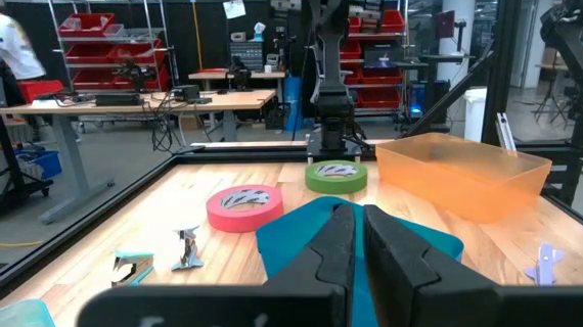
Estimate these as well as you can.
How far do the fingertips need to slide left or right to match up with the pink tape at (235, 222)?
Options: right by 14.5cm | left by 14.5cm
left by 14.5cm

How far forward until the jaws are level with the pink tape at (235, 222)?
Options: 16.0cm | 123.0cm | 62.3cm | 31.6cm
31.6cm

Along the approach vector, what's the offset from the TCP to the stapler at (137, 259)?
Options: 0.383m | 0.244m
0.244m

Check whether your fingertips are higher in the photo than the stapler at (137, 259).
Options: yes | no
yes

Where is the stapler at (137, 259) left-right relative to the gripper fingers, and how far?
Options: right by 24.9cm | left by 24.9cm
left by 24.9cm

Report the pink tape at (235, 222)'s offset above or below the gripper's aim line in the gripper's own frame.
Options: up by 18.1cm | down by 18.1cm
down by 18.1cm

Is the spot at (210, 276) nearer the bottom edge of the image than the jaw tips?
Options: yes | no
yes

